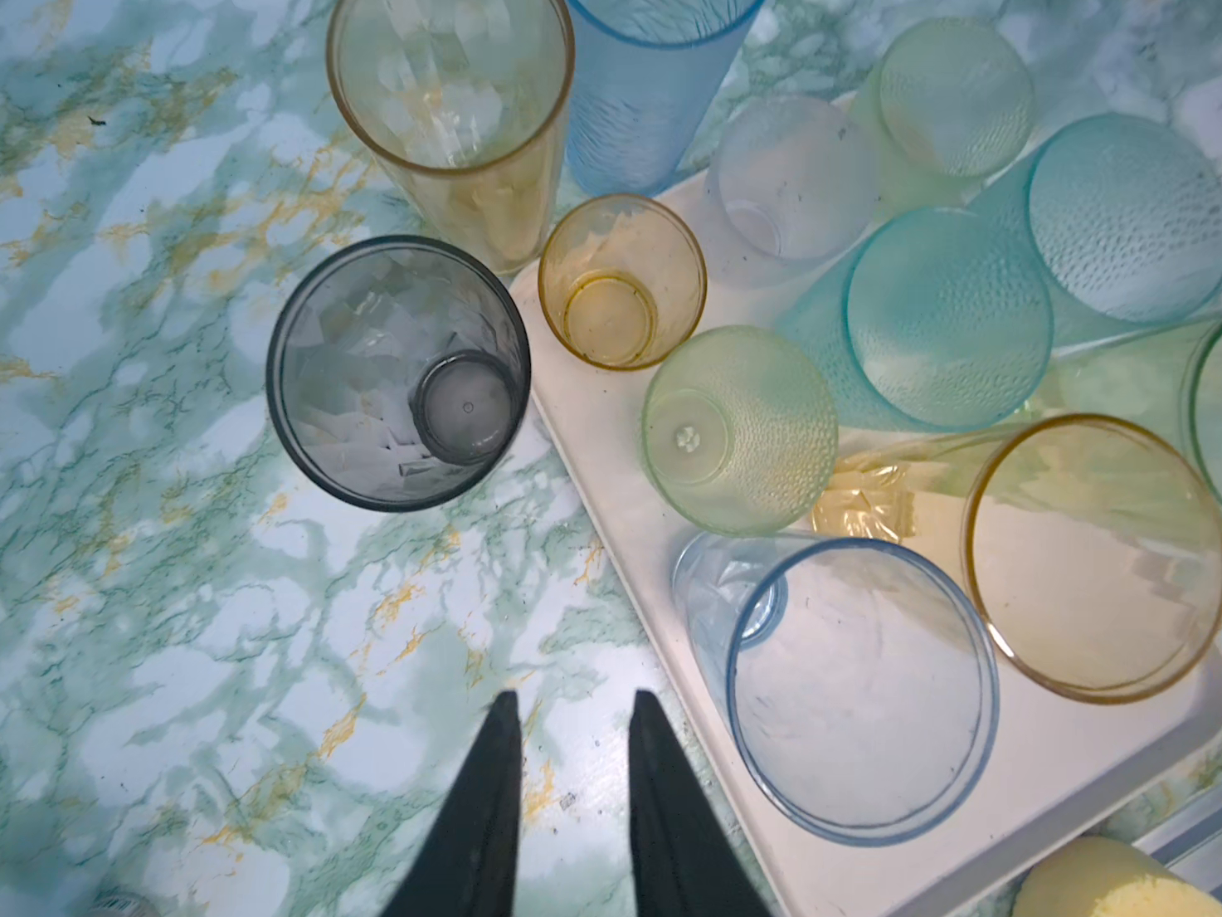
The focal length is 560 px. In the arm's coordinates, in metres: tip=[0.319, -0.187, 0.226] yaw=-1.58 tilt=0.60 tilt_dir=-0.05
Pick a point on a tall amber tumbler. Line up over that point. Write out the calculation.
Tall amber tumbler: at (450, 36)
Spot straight below the gripper: (554, 556)
Error right in the picture ≈ -0.041 m
Error up in the picture ≈ 0.198 m
Picture right, in the arm's axes = (cos(yaw), sin(yaw)) = (cos(-1.58), sin(-1.58)) = (-0.009, -1.000)
Picture up, in the arm's axes = (-sin(yaw), cos(yaw)) = (1.000, -0.009)
Move = error right × picture right + error up × picture up = -0.041 × (-0.009, -1.000) + 0.198 × (1.000, -0.009) = (0.198, 0.039) m
Goal = tip + move = (0.319, -0.187) + (0.198, 0.039) = (0.517, -0.148) m
Distance to move = √(0.198² + 0.039²) = 0.202 m
Lined up before moving (within 0.02 m)? 0.202 ≥ 0.02, so no
